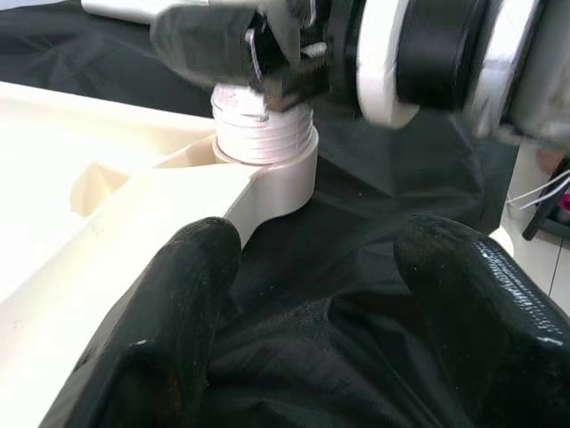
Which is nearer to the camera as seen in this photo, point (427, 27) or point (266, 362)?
point (427, 27)

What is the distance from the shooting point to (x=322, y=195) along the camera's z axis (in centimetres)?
24.6

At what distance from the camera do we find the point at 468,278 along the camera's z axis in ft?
0.226

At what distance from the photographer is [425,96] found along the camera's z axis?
0.371ft

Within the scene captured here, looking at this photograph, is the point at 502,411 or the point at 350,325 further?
the point at 350,325

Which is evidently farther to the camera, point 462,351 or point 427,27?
point 427,27

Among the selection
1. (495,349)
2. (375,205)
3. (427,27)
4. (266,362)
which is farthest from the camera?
(375,205)

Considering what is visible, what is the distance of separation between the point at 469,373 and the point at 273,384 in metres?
0.101

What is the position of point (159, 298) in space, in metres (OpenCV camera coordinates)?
(-0.022, 0.015, 0.062)

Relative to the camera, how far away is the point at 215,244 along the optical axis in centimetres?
8.6

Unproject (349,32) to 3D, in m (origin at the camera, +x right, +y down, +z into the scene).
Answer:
(0.018, -0.054, 0.108)

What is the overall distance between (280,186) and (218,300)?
0.415 feet

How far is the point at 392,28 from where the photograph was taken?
0.341 feet

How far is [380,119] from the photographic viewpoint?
5.02 inches

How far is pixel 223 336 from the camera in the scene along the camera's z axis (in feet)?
0.545

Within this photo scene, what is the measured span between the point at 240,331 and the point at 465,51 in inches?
5.53

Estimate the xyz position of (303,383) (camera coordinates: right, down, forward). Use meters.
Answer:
(0.006, 0.073, 0.153)

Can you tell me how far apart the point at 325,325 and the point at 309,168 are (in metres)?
0.091

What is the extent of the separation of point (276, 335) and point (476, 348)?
4.40 inches

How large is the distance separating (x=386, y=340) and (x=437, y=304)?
0.329ft

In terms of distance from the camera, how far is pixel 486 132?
0.376ft

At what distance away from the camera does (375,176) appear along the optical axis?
0.254 meters

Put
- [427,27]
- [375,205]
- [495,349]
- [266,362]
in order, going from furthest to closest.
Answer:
[375,205]
[266,362]
[427,27]
[495,349]
